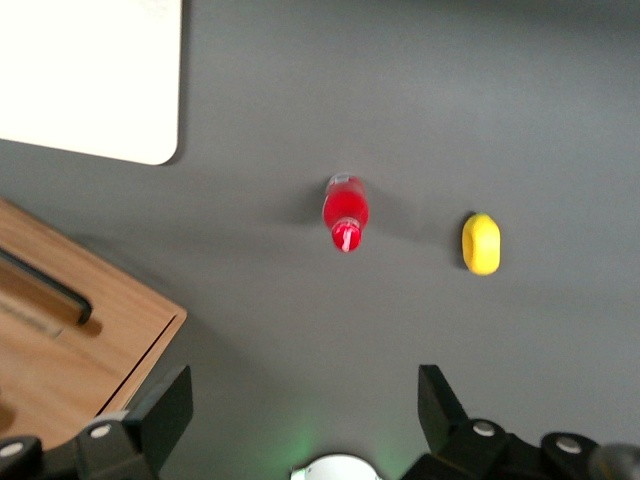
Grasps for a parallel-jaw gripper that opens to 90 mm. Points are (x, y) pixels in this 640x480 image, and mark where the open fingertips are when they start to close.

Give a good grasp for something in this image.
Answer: [[456, 233], [502, 250]]

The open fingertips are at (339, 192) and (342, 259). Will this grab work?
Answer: Yes

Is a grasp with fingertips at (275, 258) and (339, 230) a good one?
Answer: No

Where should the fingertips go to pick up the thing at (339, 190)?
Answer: [[314, 221], [378, 222]]

